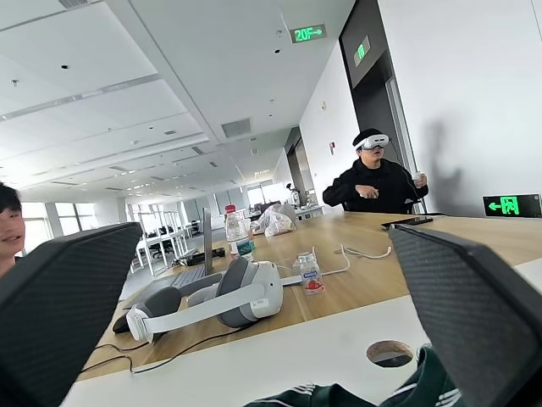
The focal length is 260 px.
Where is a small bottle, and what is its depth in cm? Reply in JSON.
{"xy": [309, 270], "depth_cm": 50.7}
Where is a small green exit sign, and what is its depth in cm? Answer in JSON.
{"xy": [501, 205], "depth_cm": 146.7}
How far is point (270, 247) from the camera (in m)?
1.134
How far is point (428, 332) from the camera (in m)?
0.071
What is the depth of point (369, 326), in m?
0.342
